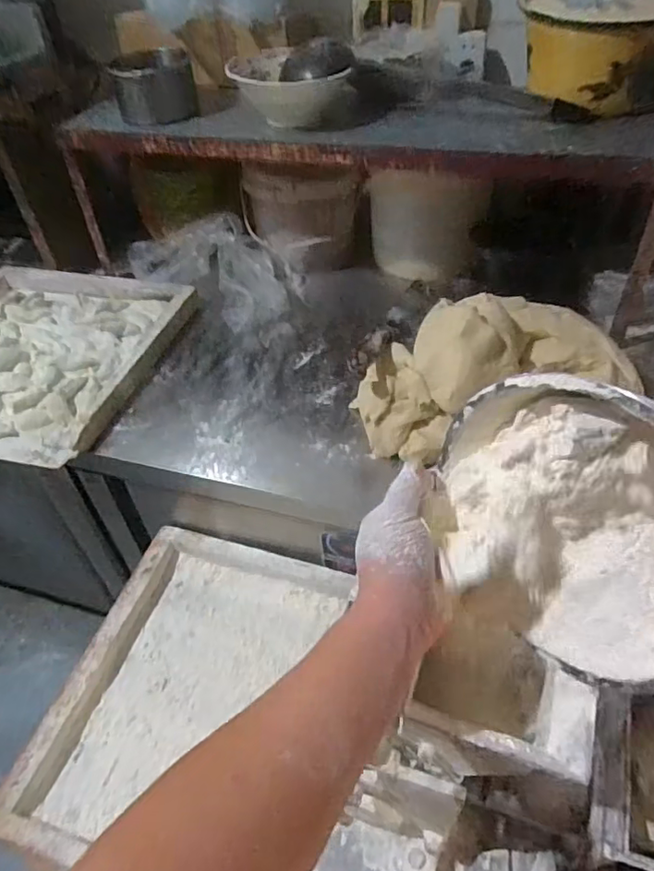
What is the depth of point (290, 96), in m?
0.891
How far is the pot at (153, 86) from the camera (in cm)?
98.2
